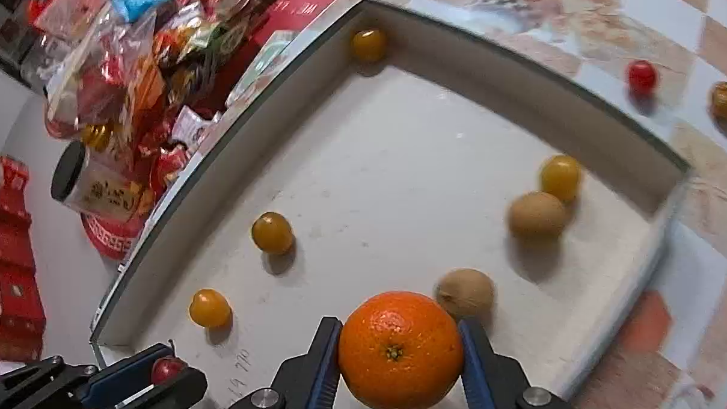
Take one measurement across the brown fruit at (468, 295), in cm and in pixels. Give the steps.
Physical span ≈ 2.5 cm
Edge pixels: (436, 284), (494, 304)
Span in the image = √((494 - 436)² + (304 - 284)²) = 61 px
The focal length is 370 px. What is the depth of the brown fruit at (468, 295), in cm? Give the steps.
Distance from the camera = focal length · physical span / span in the image = 370 · 2.5 / 61 = 15.2 cm
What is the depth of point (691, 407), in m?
0.125
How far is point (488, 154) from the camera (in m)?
0.184
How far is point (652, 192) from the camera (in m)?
0.155
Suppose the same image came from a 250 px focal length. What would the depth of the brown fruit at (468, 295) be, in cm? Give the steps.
Distance from the camera = focal length · physical span / span in the image = 250 · 2.5 / 61 = 10.2 cm
